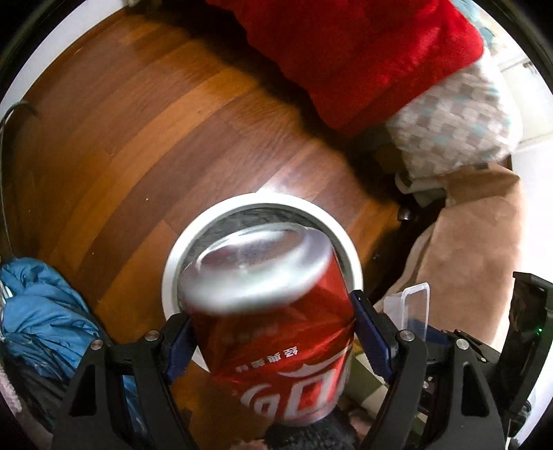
| farther one between the spot at (411, 297) and the spot at (262, 297) | The spot at (411, 297) |
| d(the spot at (252, 403), the spot at (411, 297)) | 0.178m |
| true distance the spot at (369, 209) to the spot at (262, 297) | 0.585m |
| the spot at (128, 307) depth (from camera) | 0.421m |
| estimated depth of the spot at (369, 209) | 0.589m |
| estimated depth of the spot at (280, 189) | 0.527m |
| the spot at (319, 353) camera range | 0.084m |
| the spot at (319, 353) to the spot at (280, 189) straight line | 0.474m |
